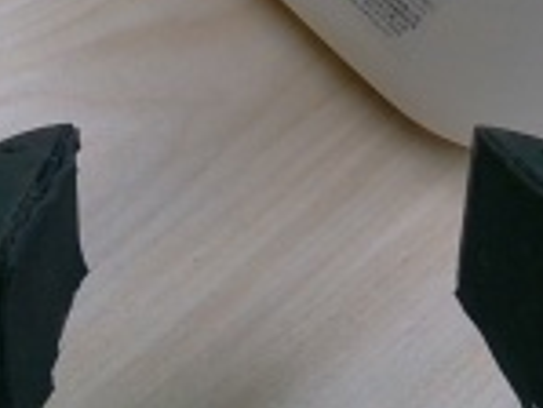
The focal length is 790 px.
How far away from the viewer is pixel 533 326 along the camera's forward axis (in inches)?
3.52

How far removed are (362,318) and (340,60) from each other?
2.32 inches

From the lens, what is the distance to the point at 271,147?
0.16 m

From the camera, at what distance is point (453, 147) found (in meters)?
0.17

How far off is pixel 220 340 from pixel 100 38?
0.07 m

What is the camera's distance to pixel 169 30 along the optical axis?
0.561 ft

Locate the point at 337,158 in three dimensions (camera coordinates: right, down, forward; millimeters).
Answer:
(13, -10, 166)

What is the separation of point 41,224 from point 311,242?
0.08 meters

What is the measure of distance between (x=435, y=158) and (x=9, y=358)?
0.384ft

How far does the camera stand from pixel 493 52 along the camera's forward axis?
0.13 meters

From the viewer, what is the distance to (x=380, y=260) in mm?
158

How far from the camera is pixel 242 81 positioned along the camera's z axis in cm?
16.9

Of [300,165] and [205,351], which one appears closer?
[205,351]

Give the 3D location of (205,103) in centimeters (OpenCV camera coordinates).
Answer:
(-1.4, -2.1, 16.5)

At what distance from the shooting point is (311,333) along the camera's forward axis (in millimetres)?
149

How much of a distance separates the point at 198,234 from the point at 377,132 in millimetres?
46

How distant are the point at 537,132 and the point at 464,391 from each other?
0.160ft

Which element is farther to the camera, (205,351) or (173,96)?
(173,96)

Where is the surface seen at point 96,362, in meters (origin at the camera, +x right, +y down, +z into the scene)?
(-0.031, 0.028, 0.138)

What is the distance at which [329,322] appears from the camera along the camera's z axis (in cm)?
15.0
